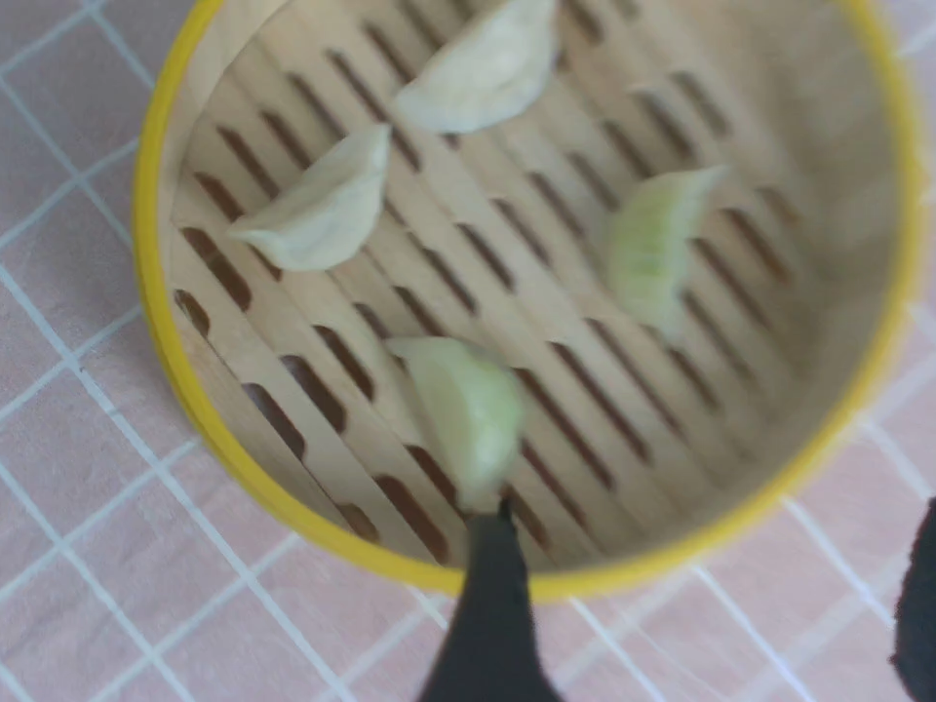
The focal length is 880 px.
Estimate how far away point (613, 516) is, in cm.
26.4
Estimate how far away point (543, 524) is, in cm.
26.5
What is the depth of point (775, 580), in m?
0.302
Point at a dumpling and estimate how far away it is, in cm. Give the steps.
Position in the image: (311, 230)
Edge pixels: (304, 174), (360, 246)
Size in pixels = √((360 − 304)² + (246 − 174)²) = 91 px
Real size ≈ 2.7 cm
Depth = focal length × real size / size in pixels = 880 × 2.7 / 91 = 26.1 cm
